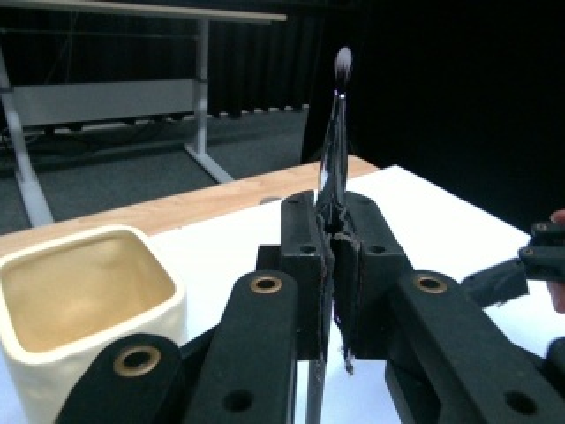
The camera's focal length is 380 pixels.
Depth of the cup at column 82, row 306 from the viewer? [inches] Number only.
9.8
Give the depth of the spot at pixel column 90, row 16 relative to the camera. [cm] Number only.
165.8
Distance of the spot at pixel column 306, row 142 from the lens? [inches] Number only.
63.5
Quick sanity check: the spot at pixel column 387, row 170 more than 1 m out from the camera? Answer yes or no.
No.
